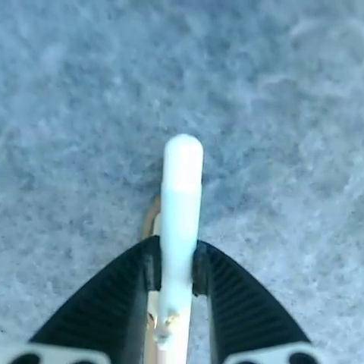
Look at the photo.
### Of the point at (20, 52) and the point at (73, 285), which has the smaller depth?
The point at (20, 52).

### Which one is deeper in the image, the white stick at (181, 182) or the point at (126, 352)?
The white stick at (181, 182).

### Depth of the point at (21, 314) from the viewer?
15.8 cm.

### Measured from the camera, is the point at (265, 316) farther than the point at (187, 314)?
No.

### How far is the point at (265, 316) located from the white stick at (181, 182)?
4.4 cm.

